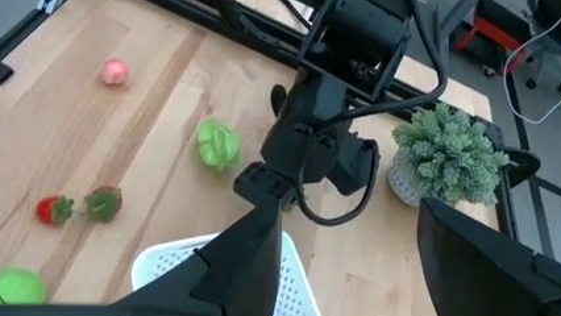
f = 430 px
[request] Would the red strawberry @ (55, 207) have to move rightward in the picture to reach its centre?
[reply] yes
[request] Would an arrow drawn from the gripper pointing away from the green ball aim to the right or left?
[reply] right
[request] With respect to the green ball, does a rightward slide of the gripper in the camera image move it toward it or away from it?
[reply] away from it
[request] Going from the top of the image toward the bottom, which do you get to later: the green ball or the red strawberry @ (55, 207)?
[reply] the green ball
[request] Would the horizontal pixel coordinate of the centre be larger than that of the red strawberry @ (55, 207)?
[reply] yes
